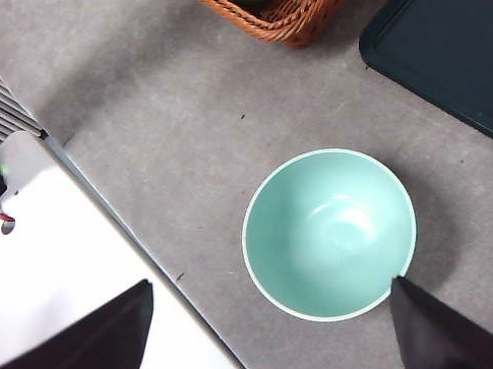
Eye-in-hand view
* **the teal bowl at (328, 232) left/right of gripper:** Right
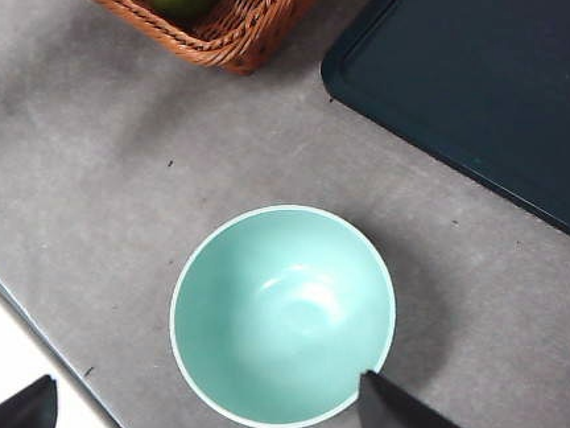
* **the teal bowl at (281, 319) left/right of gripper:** Right
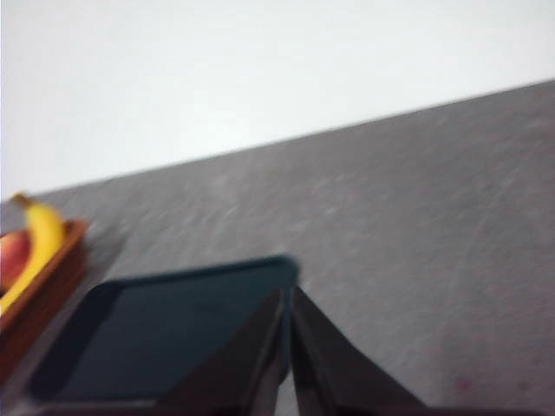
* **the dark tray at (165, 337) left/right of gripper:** Left
